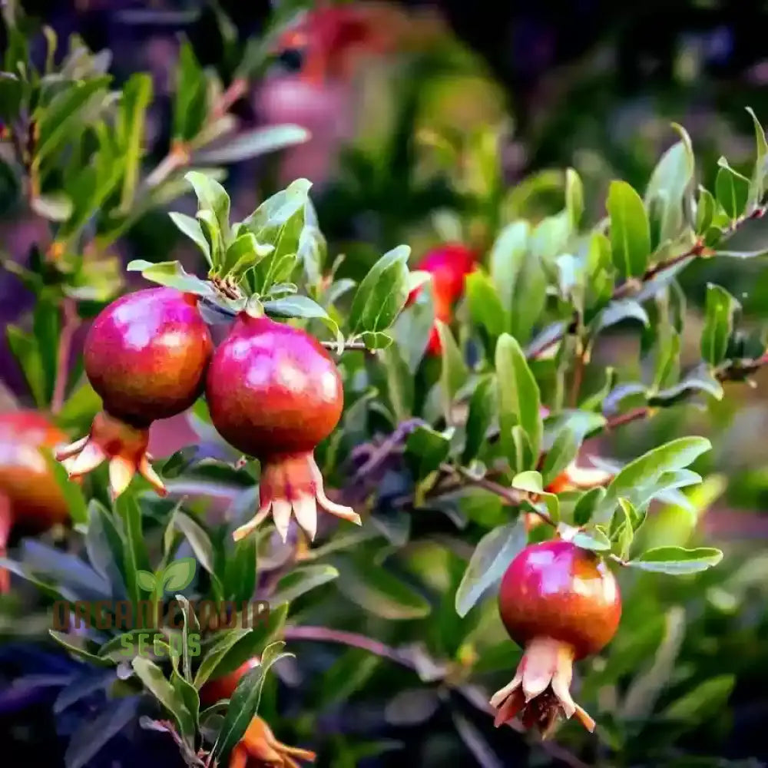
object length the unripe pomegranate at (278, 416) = 7.1 cm
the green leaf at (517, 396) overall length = 4.7 cm
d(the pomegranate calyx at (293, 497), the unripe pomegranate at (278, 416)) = 2.7 cm
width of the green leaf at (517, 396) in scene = 1.5 cm
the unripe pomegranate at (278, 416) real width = 4.0 cm
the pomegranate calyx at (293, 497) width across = 3.2 cm
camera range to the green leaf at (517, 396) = 56.3 cm
